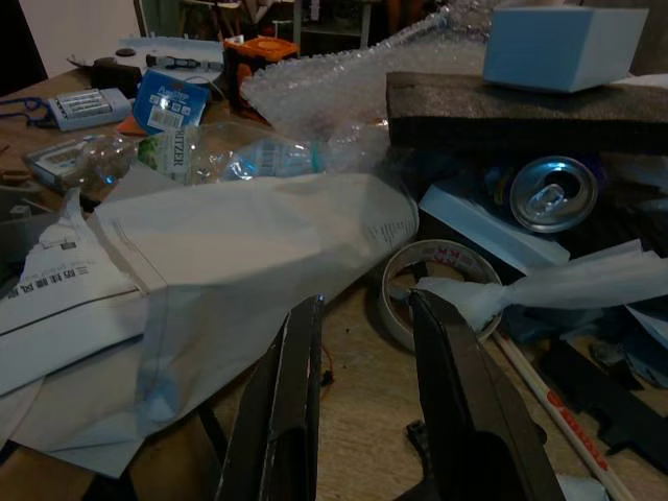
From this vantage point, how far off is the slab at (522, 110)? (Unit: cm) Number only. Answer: 26.6
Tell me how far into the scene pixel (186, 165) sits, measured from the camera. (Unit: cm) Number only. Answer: 33.8
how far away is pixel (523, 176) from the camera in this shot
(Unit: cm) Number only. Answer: 27.3
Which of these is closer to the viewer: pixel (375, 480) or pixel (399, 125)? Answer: pixel (375, 480)
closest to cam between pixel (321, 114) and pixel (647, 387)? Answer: pixel (647, 387)
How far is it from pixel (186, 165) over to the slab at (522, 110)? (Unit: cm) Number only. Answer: 24.7
